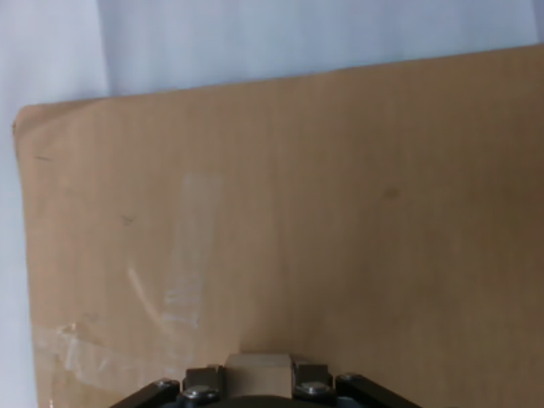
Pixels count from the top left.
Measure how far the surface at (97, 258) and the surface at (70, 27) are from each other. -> about 0.122 m
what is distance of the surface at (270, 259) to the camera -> about 0.298 m
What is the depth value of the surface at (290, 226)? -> about 0.299 m
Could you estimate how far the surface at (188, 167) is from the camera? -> about 0.304 m
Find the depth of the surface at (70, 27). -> about 0.318 m
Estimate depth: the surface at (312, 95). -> about 0.304 m
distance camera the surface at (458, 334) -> about 0.290 m
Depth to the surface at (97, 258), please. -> about 0.303 m
